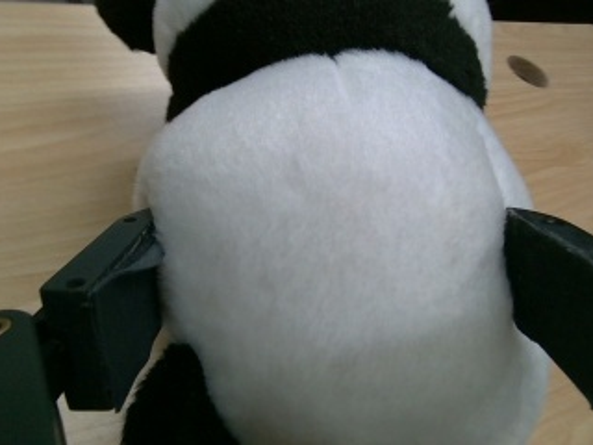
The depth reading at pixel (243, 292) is 7.7 centimeters.
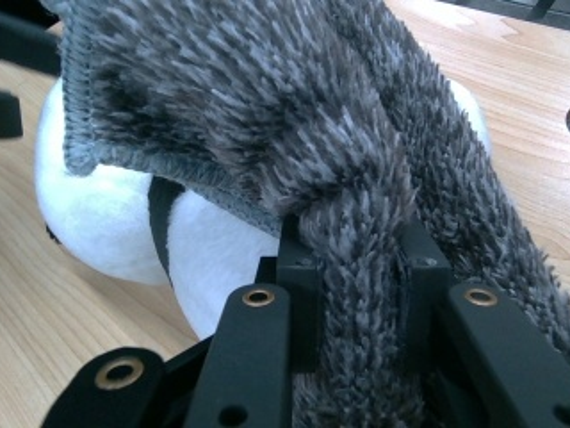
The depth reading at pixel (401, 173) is 8.3 centimeters.
